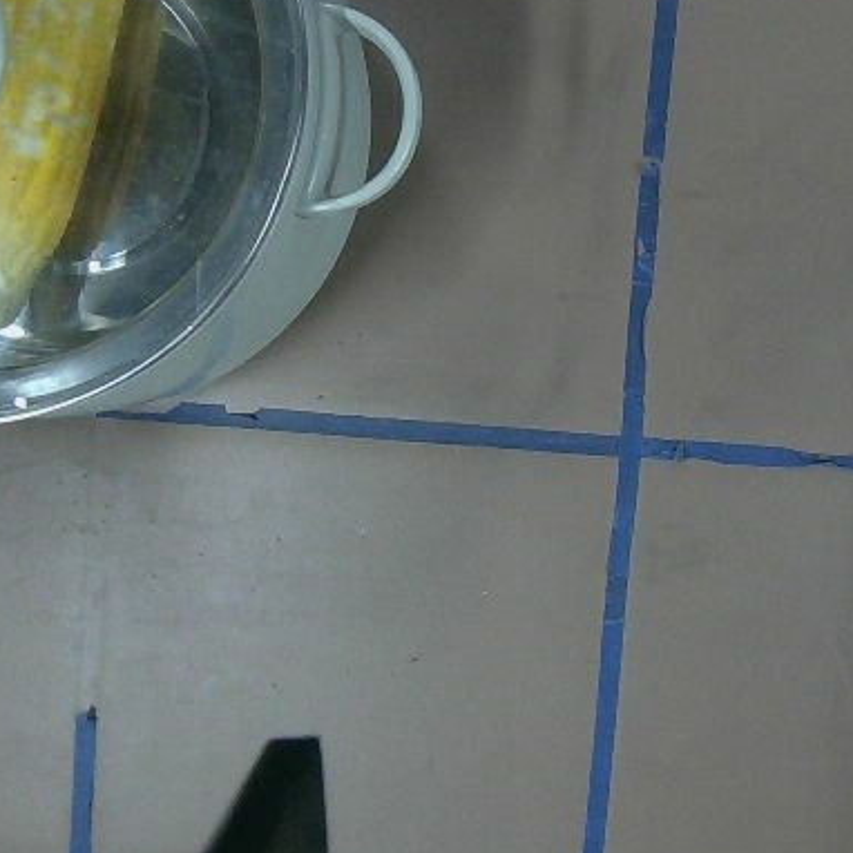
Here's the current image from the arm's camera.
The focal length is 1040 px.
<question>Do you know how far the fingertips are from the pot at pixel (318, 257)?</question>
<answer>About 289mm straight-line.</answer>
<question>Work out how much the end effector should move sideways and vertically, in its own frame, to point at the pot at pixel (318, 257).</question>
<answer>It's 106mm left and 77mm up.</answer>
